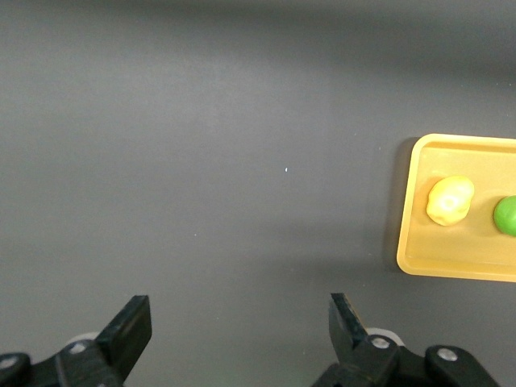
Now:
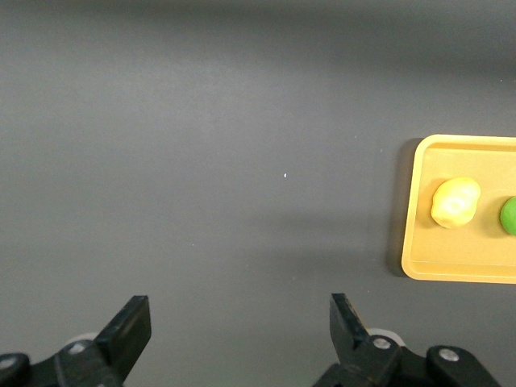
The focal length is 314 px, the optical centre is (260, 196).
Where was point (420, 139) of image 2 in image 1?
[417, 138]
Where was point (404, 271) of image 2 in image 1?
[399, 266]
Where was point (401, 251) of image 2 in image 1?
[396, 247]
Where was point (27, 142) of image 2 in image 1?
[39, 131]
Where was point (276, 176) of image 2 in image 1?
[278, 170]
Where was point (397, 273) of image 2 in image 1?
[393, 269]
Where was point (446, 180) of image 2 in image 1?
[441, 178]
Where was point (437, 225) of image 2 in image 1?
[432, 222]
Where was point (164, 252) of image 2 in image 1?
[167, 241]
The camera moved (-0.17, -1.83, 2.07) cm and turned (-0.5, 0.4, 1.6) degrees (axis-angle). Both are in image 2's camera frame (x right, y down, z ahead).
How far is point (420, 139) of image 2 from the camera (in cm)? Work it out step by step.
Match in image 1: (417, 138)
Lens distortion: small
With the camera's turn undone = (417, 138) rotated by (0.5, -0.4, -1.6) degrees = (413, 131)
Disparity in y = 131 - 139 = -8 px, too small to triangulate
Estimated depth ~ 55.8 cm
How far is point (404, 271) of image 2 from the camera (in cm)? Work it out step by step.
Match in image 1: (399, 266)
Lens distortion: small
With the camera's turn undone = (399, 266) rotated by (0.5, -0.4, -1.6) degrees = (398, 259)
Disparity in y = 259 - 271 = -12 px
Pixels from centre = 259 - 196 = 63 px
Depth = (focal length * move down - pixels from centre * move ahead) / disparity = (314 * (-1.83) - 63 * 2.07) / (-12) = (-574.62 - 130.41) / (-12) = -705.03 / (-12) = 58.8 cm
